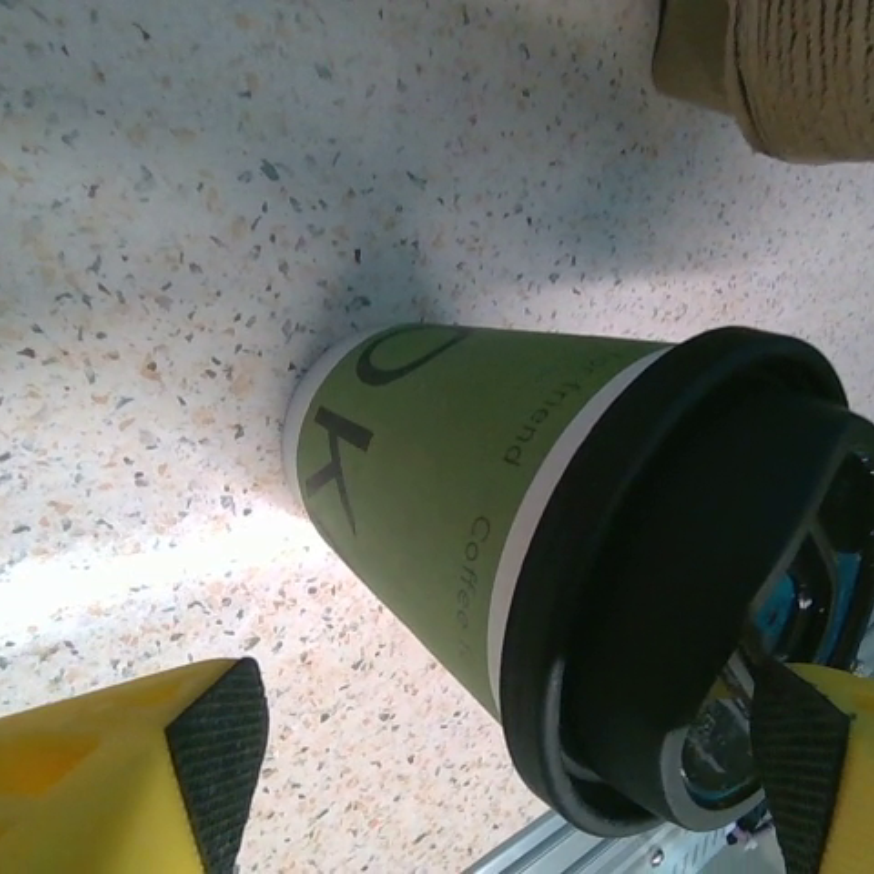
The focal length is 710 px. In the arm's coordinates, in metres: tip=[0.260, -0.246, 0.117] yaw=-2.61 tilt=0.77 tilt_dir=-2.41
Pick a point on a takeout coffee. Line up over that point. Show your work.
Takeout coffee: pixel (447, 492)
Spot straight below the gripper: (201, 475)
Offset right in the picture ≈ 0.012 m
Offset up in the picture ≈ 0.017 m, ignoring height (the point only appears below the landing spot because of the viewpoint)
Picture right, in the arm's axes = (cos(yaw), sin(yaw)) = (cos(-2.61), sin(-2.61)) = (-0.862, -0.507)
Picture up, in the arm's axes = (-sin(yaw), cos(yaw)) = (0.507, -0.862)
Move = offset right · picture right + offset up · picture up = 0.012 · (-0.862, -0.507) + 0.017 · (0.507, -0.862) = (-0.002, -0.021) m
Goal = tip + move = (0.260, -0.246) + (-0.002, -0.021) = (0.258, -0.267) m
Distance to move = √((-0.002)² + (-0.021)²) = 0.021 m
Lined up to begin with (within 0.02 m)? 0.021 ≥ 0.02, so no
